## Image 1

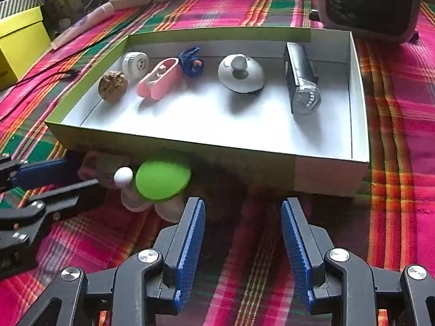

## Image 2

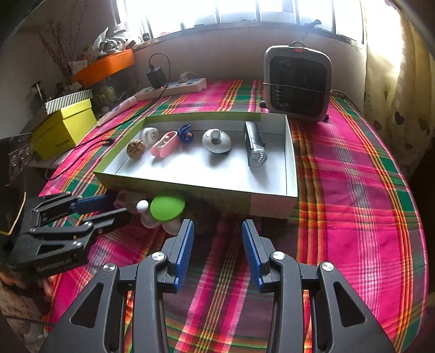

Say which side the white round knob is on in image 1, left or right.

Left.

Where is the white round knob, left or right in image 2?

Left.

